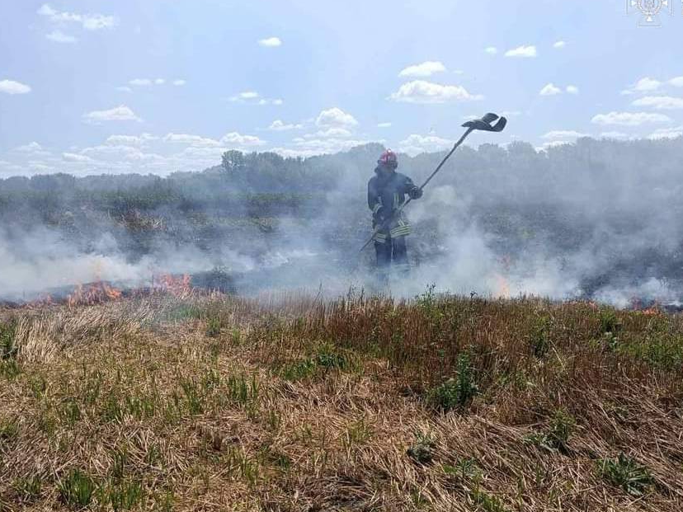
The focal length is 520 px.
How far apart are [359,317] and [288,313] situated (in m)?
1.11

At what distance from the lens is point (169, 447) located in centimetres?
307

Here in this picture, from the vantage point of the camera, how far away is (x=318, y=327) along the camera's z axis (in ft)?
18.0

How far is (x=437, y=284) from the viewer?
40.0 feet

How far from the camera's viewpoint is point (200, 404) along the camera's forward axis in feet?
11.9

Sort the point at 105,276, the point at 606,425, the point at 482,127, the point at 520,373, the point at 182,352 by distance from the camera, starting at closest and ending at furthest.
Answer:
the point at 606,425
the point at 520,373
the point at 182,352
the point at 482,127
the point at 105,276

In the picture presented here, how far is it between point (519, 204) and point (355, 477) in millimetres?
24491

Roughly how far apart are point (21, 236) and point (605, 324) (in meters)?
15.5

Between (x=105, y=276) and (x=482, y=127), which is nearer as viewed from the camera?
(x=482, y=127)

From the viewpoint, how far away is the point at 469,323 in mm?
5292

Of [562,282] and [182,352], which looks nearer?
[182,352]

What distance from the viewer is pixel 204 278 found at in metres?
11.9

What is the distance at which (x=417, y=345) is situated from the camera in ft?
15.3

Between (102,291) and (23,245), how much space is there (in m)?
6.77

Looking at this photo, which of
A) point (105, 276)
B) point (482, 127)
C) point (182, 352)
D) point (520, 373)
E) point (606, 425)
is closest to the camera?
point (606, 425)

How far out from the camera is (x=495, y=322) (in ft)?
17.8

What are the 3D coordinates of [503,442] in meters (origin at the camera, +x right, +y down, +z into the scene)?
(0.96, 1.10, 3.01)

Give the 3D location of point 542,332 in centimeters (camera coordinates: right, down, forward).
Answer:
(196, 75, 498)

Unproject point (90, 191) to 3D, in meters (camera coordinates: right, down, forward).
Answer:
(-11.13, -2.84, 23.10)

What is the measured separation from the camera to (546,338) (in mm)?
4836

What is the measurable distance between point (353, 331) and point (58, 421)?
109 inches

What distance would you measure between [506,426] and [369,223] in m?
16.6

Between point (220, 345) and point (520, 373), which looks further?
point (220, 345)
